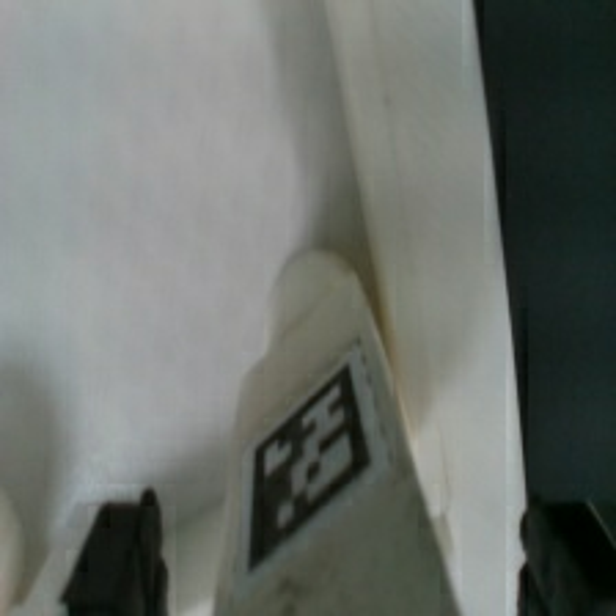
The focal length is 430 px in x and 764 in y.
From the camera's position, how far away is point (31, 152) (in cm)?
11.3

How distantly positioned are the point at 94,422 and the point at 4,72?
0.057 m

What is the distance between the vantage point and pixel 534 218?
13.0 centimetres

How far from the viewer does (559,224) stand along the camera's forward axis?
0.131m

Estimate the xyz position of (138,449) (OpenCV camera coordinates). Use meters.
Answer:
(-0.052, 0.025, 0.130)

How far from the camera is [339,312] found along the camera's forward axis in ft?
0.319

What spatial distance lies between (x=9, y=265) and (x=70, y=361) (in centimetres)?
2.1

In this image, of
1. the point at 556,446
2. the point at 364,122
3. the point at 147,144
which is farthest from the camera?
the point at 556,446

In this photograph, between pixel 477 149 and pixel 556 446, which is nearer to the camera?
pixel 477 149

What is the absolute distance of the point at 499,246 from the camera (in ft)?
0.329

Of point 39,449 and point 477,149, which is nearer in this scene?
point 477,149

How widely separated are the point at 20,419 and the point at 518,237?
149 mm

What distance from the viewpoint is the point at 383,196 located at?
3.80 inches

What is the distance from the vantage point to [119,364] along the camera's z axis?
0.411 feet

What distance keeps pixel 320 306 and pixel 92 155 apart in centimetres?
6.4

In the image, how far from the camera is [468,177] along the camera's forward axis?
0.097m

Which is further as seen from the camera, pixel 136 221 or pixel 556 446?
pixel 556 446

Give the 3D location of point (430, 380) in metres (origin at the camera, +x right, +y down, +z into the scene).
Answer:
(0.029, 0.011, 0.106)

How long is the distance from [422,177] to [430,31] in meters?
0.017

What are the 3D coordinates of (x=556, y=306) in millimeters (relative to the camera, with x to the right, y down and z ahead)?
(76, 1, 135)

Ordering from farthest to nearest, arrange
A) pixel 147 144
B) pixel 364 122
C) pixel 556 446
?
pixel 556 446 → pixel 147 144 → pixel 364 122

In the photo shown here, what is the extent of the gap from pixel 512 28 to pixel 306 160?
0.060m

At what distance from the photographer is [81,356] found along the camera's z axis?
124mm
